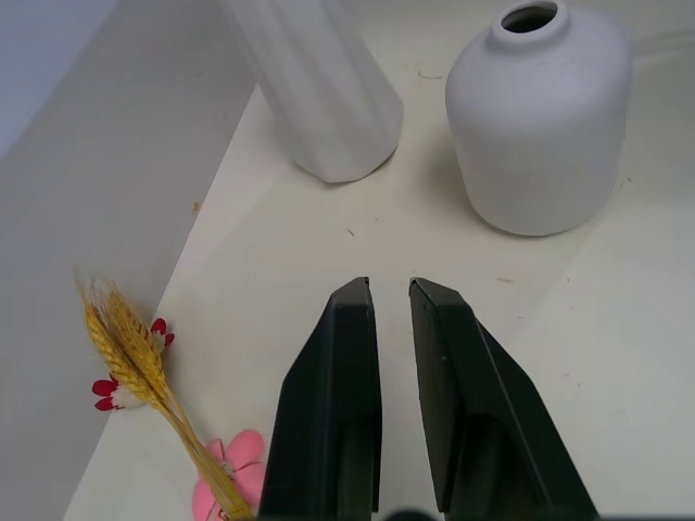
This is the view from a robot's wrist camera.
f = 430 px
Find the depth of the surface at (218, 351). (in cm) 26.4 centimetres.
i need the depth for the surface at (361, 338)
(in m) 0.072 metres.
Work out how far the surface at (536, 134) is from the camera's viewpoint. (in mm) 167 millimetres.
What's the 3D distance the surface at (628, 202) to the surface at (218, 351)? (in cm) 23.9 centimetres.
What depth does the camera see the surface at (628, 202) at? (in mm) 207 millimetres.
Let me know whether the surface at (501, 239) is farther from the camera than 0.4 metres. No.
